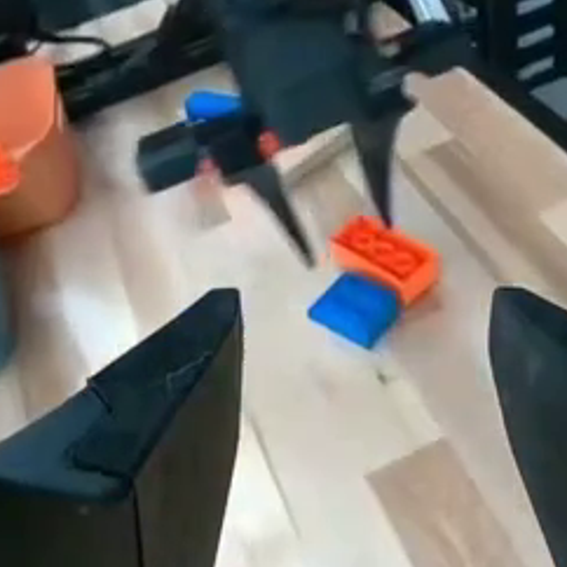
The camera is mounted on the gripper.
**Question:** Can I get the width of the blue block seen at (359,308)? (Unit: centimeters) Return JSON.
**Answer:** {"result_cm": 4.4}

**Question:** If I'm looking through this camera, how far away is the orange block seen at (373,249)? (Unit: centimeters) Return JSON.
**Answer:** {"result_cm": 47.9}

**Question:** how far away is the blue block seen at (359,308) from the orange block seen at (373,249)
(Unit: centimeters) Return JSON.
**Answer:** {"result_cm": 4.4}

